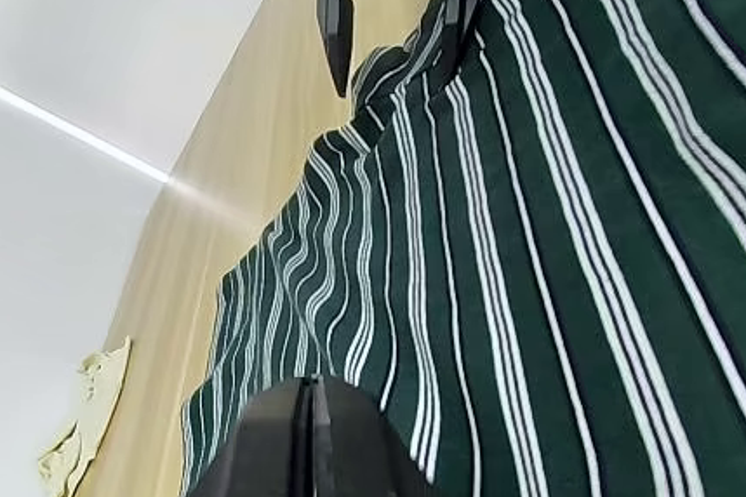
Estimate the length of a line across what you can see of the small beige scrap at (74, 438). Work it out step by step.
True size ≈ 20.3 cm
Edges: (50, 495), (114, 350)
Size in pixels = √((114 − 50)² + (495 − 350)²) = 158 px
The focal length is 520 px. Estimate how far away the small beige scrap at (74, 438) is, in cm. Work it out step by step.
Distance from the camera = focal length × true size / size in pixels = 520 × 20.3 / 158 = 66.8 cm
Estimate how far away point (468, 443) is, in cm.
18.3
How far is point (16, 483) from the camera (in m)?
0.697
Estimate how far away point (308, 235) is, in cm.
36.0
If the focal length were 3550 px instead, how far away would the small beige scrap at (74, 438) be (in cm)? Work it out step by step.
Distance from the camera = focal length × true size / size in pixels = 3550 × 20.3 / 158 = 456.1 cm
